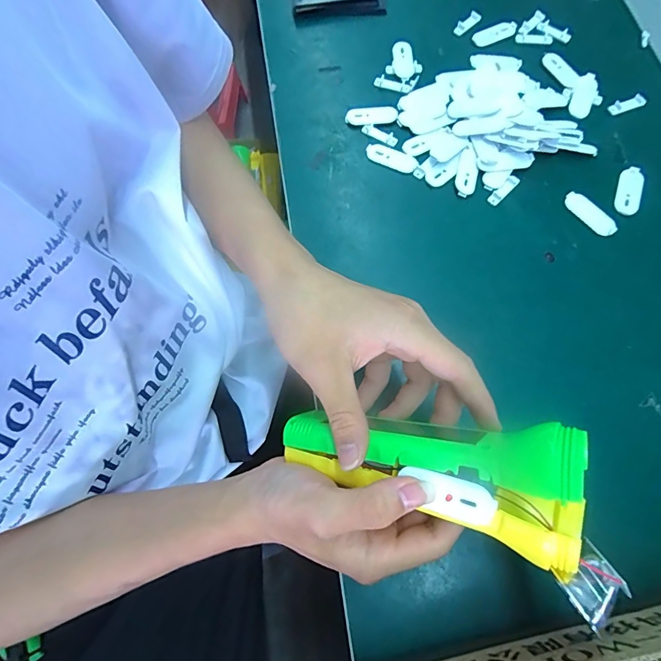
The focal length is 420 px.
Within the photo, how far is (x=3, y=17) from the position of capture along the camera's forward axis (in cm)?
17.9

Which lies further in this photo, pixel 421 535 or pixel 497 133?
pixel 497 133

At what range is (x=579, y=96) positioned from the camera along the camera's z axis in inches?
16.42

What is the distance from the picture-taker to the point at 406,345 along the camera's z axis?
214 millimetres

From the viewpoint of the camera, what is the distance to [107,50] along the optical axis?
9.12 inches

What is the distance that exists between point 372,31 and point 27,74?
39.8 centimetres

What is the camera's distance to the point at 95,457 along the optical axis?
292 millimetres

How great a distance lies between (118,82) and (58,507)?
264 millimetres

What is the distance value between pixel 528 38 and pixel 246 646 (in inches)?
26.92

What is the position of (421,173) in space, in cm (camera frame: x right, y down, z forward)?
(8.5, -14.5, 38.8)

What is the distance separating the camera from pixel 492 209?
375 millimetres

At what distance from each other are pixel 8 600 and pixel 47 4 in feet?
1.04

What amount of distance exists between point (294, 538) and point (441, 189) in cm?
31.4

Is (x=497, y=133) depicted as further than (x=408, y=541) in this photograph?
Yes

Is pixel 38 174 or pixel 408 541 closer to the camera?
pixel 38 174

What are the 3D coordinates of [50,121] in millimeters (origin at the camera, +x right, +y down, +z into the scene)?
(-125, -93, 197)

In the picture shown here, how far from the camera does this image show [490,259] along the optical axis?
1.182 ft

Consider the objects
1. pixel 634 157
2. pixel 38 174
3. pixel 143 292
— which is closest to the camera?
pixel 38 174

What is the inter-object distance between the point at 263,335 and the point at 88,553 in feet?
0.77

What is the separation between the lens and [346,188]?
0.40 m

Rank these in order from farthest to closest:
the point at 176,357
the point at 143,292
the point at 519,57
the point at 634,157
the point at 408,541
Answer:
the point at 519,57, the point at 634,157, the point at 176,357, the point at 143,292, the point at 408,541

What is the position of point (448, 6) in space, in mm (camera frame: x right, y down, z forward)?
(135, -365, 482)

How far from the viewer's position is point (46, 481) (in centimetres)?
27.1
